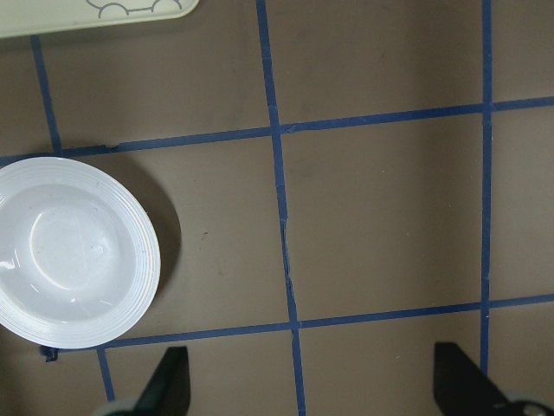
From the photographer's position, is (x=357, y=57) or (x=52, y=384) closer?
(x=357, y=57)

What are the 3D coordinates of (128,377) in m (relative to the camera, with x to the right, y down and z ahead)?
(-0.196, 0.219, 0.509)

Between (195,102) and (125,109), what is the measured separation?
78mm

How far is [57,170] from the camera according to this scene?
1.378 feet

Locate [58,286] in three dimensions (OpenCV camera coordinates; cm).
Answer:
(-26.4, 9.6, 47.1)

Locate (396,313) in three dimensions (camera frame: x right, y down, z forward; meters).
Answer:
(0.141, 0.134, 0.497)

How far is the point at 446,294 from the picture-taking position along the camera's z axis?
0.49 m

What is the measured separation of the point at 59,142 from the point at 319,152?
29.2cm

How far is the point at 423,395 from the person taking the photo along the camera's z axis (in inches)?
20.56

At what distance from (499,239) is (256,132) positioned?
315 millimetres

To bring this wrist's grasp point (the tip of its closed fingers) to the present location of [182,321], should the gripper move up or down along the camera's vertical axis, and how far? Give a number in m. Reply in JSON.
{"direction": "down", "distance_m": 0.084}

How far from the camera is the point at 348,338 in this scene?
0.50 m

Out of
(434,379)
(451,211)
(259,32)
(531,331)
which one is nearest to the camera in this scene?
(434,379)

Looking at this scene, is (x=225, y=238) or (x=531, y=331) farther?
(x=531, y=331)

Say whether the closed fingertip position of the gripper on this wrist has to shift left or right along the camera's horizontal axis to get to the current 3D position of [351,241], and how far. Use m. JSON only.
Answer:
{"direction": "right", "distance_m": 0.071}

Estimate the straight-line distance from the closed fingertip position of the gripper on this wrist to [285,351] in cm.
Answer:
36.7

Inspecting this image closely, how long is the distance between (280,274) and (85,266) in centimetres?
23.0

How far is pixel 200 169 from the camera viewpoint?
45.5 centimetres

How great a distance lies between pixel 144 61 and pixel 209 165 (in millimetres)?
129

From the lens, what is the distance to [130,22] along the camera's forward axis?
418 millimetres

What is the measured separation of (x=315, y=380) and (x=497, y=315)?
24.3 centimetres

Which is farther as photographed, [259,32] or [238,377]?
[238,377]

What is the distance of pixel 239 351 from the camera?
0.50m

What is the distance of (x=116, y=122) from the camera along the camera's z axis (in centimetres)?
44.2

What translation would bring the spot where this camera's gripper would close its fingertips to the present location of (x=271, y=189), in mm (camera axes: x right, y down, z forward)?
(-23, -78, 302)

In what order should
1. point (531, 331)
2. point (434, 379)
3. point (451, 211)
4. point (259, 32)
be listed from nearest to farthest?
point (434, 379) → point (259, 32) → point (451, 211) → point (531, 331)

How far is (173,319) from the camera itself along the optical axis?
1.616ft
